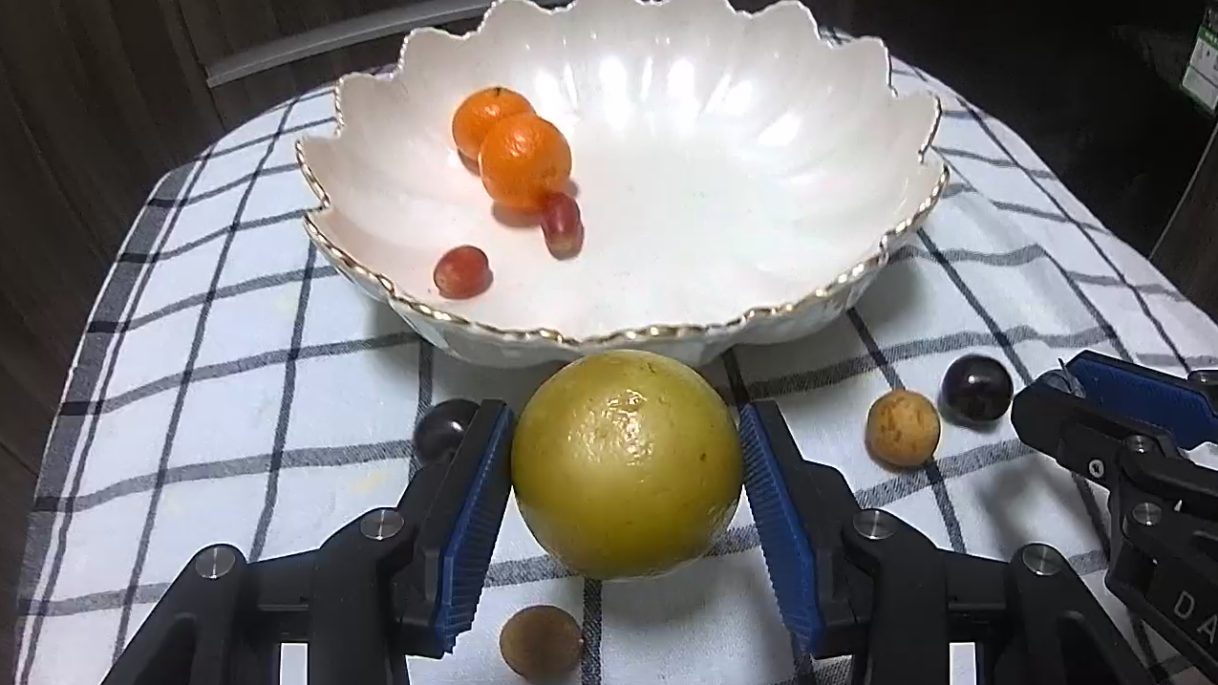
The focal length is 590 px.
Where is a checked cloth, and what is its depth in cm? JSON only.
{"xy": [243, 396], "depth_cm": 20.8}
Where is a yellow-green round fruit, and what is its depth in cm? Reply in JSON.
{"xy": [625, 448], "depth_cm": 9.6}
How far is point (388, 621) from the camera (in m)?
0.057
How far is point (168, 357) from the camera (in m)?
0.219
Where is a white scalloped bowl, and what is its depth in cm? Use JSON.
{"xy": [753, 168], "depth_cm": 30.1}
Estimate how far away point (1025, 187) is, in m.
0.283
